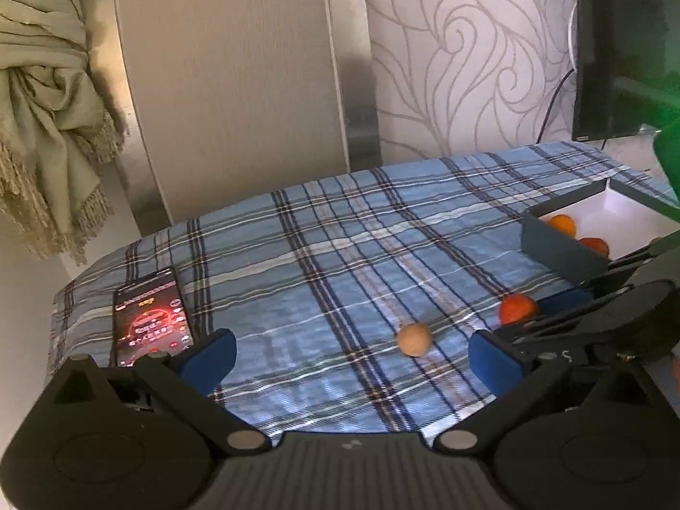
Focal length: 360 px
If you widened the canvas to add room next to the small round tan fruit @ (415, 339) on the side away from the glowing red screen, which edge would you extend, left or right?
Right.
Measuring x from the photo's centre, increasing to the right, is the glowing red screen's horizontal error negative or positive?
Negative.
